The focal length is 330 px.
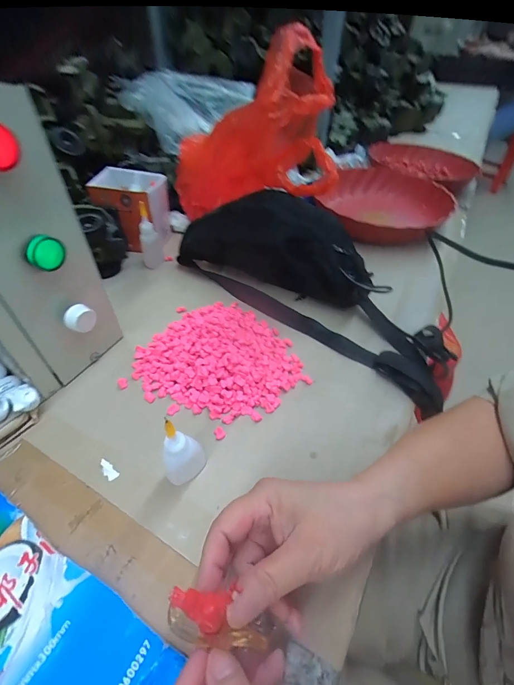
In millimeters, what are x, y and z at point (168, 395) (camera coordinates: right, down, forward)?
(-92, 55, 339)

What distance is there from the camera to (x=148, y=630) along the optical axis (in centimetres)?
21.4

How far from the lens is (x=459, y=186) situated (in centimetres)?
71.7

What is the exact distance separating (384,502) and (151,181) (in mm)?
504

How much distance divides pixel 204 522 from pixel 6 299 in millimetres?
240

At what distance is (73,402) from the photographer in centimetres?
33.4

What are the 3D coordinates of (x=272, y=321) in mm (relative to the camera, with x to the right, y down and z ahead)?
(20, -28, 425)

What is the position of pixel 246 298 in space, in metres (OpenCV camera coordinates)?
(-0.015, -0.060, 0.445)

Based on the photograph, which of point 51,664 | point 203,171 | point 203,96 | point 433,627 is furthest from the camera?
point 203,96

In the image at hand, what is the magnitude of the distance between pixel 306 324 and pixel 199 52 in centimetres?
81.1

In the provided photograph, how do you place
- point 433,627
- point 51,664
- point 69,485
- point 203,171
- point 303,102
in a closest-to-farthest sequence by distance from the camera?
point 51,664 < point 69,485 < point 433,627 < point 303,102 < point 203,171

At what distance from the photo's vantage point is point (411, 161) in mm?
812

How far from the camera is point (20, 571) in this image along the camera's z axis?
23.3 centimetres

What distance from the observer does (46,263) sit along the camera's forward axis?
0.26m

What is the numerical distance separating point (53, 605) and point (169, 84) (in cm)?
68.3

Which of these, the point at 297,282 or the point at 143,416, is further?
the point at 297,282

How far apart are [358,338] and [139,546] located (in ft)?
1.01

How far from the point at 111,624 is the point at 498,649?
10.47 inches

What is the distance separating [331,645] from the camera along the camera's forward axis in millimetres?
219

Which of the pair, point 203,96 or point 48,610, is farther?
point 203,96

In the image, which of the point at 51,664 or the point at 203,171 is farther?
the point at 203,171

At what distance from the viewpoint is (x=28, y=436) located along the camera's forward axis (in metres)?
0.31

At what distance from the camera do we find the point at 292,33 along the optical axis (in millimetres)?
394
